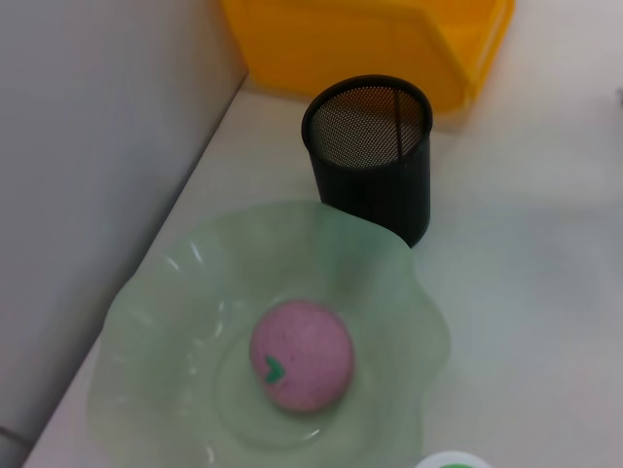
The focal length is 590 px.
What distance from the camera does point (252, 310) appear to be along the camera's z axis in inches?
16.92

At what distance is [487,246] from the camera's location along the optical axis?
0.429 meters

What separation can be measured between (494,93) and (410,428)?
1.010 feet

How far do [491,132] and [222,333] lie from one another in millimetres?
268

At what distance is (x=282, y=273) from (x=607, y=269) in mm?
221

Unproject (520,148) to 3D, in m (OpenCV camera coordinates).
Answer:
(0.169, -0.069, 0.471)

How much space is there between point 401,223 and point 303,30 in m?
0.179

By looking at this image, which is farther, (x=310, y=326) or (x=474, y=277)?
(x=474, y=277)

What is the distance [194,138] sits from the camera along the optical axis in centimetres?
52.3

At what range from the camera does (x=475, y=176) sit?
0.464 m

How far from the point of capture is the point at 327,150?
428 millimetres

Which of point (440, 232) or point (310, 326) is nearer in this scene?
point (310, 326)

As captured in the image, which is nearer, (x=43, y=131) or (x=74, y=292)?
(x=43, y=131)

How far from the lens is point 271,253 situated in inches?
16.72

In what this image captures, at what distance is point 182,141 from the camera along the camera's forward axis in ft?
1.666

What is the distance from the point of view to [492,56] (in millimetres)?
490

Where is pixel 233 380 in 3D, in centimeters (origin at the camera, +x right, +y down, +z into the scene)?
(-4.9, 9.8, 40.4)

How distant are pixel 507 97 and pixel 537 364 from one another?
0.773 ft

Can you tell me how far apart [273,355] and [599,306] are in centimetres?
21.5

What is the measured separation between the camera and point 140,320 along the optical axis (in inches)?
15.52

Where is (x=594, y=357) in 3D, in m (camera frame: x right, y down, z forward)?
(0.180, 0.075, 0.373)
